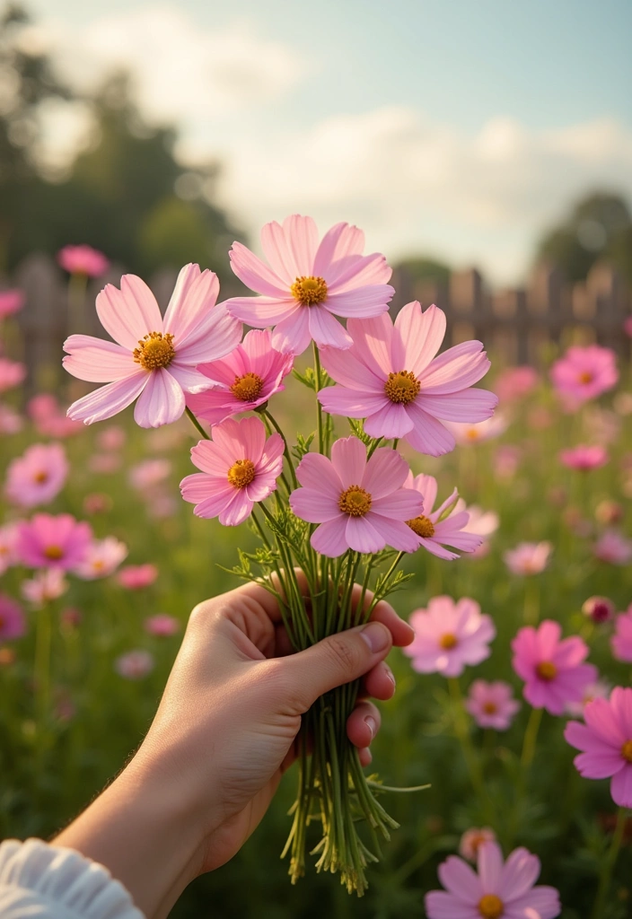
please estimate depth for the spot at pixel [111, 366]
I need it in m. 0.550 m
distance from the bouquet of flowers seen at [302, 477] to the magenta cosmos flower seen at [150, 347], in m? 0.097 m
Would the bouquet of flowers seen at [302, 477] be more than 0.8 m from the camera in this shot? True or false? false
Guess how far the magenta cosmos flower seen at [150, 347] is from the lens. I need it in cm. 53.5 cm
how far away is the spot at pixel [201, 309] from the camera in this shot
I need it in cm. 53.7 cm
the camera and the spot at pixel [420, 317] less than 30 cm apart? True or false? false
